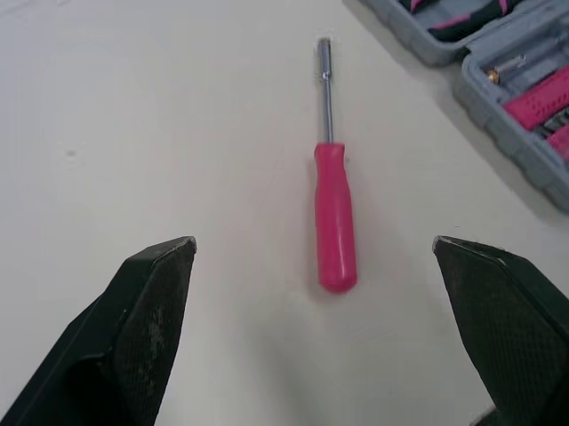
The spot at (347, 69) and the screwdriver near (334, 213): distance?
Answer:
11.5 centimeters
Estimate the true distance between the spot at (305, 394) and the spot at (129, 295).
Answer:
14.6 centimeters
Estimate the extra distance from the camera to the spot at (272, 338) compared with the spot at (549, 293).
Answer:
12.6 centimeters
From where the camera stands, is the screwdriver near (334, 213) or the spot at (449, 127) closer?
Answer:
the screwdriver near (334, 213)
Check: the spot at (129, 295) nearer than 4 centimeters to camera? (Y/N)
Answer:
N
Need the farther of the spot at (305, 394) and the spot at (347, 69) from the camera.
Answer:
the spot at (347, 69)
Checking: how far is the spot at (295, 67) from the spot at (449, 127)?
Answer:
11.2 centimeters
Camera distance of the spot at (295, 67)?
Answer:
24.6 centimeters
